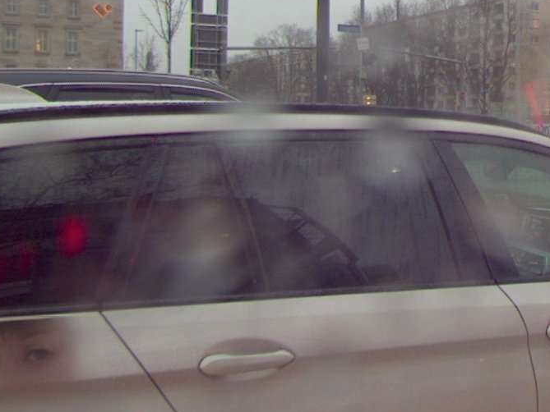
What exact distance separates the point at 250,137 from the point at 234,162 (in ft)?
0.27

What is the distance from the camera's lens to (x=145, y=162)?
2.16m

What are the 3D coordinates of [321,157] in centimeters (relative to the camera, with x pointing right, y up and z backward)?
(13, 13, -227)

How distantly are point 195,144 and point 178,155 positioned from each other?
9 cm

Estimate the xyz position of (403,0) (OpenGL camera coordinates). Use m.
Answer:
(3.64, 5.66, -22.69)

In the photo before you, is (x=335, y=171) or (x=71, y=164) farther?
(x=335, y=171)

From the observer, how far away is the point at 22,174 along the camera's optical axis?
2094 millimetres

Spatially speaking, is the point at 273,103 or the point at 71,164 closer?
the point at 71,164

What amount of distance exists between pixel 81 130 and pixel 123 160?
0.16m

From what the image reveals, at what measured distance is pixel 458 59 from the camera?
169ft

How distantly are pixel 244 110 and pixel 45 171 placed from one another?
513 mm

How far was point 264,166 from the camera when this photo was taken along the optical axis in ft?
7.13

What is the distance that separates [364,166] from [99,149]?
709mm

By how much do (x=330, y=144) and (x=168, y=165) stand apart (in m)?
0.44

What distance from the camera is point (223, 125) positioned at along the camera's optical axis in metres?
2.14

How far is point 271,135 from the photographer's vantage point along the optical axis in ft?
7.53

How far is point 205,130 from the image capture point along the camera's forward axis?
2123mm

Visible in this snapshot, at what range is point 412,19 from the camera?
893 inches

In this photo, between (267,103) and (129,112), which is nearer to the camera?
(129,112)

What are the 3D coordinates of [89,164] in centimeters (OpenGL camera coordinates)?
(-45, 10, -207)

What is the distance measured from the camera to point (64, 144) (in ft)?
6.20
